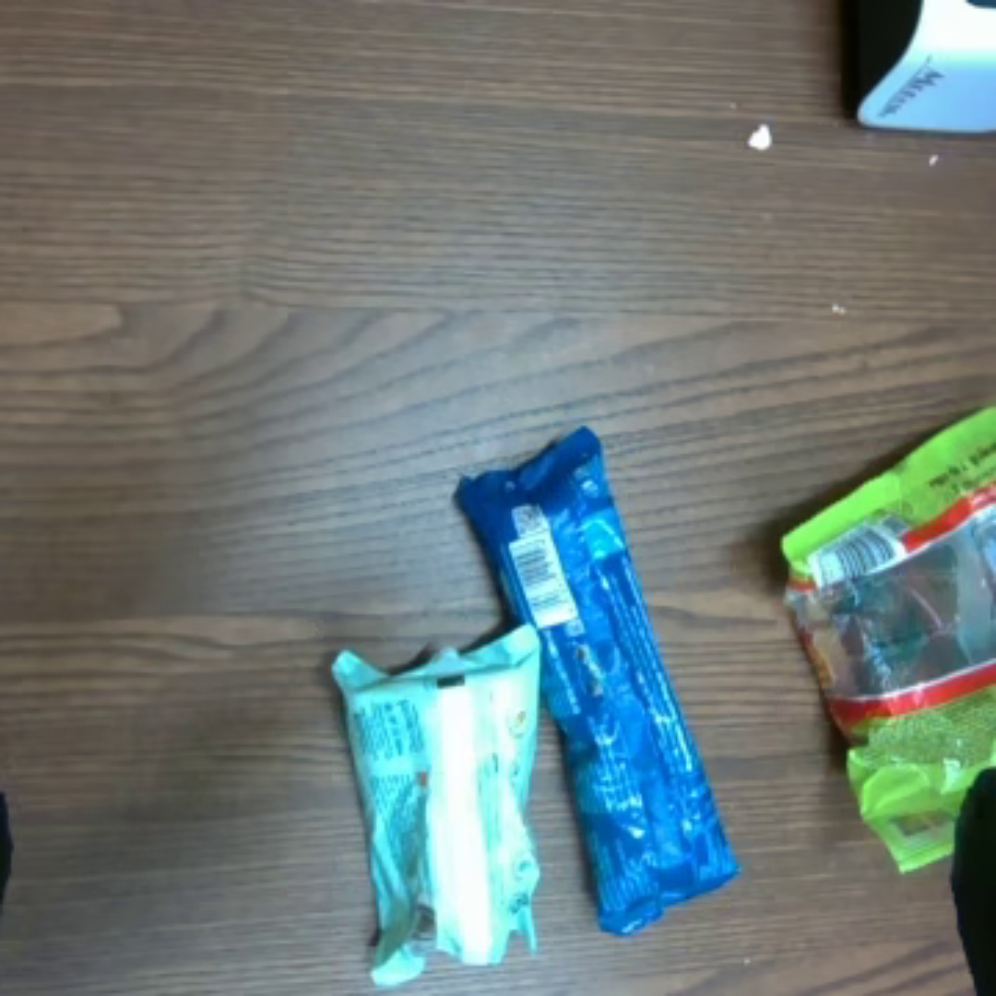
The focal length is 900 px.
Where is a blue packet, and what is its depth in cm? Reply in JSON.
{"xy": [540, 513], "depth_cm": 35.3}
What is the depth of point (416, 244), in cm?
37.6
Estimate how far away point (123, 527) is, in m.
0.349
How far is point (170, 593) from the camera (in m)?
0.351
